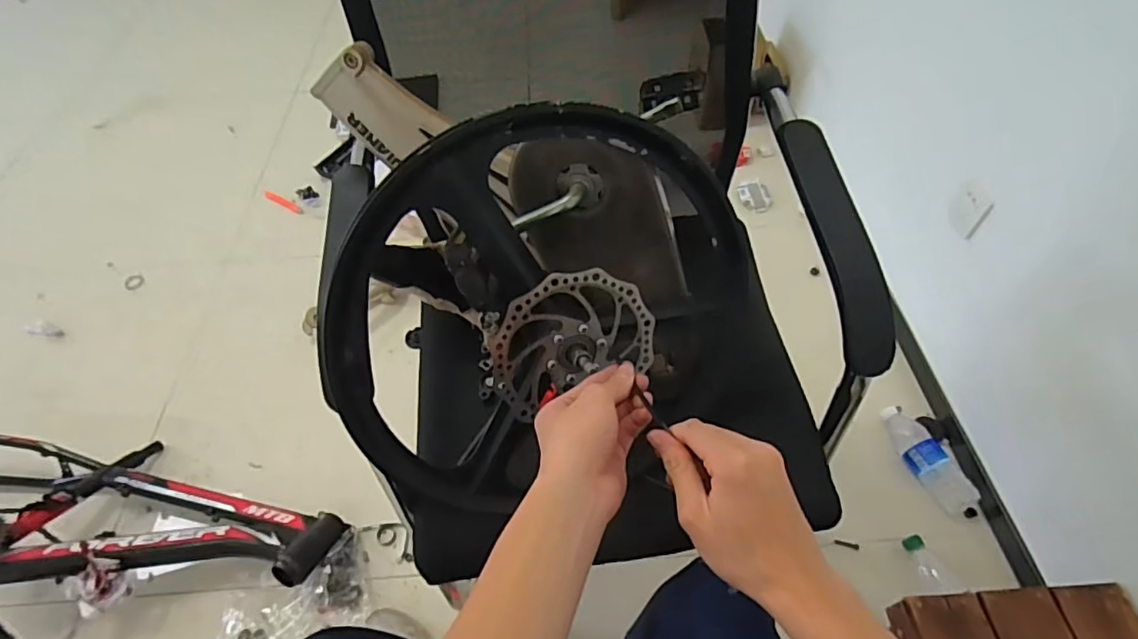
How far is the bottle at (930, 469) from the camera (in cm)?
106.2
